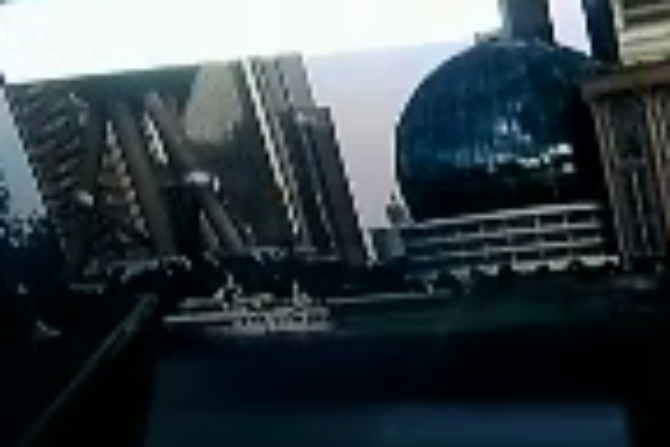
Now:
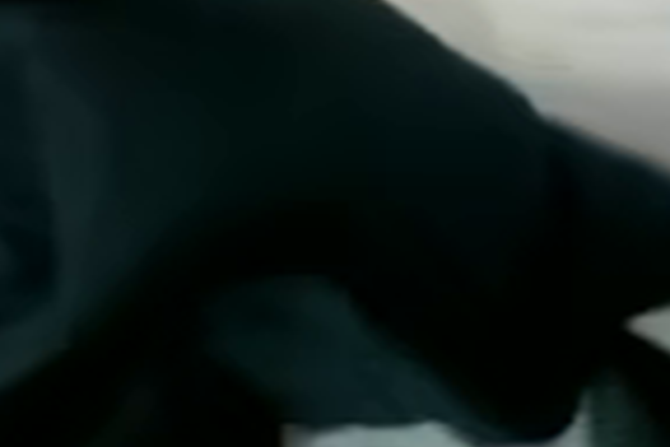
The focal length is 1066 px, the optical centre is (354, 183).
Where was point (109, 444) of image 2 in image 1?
on the gripper
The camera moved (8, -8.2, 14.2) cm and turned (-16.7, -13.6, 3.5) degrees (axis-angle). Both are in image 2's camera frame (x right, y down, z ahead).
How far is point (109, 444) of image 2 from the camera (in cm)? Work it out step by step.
Same point in image 1: it moves with the camera, so can't triangulate
Depth by eye ≈ 12.7 cm
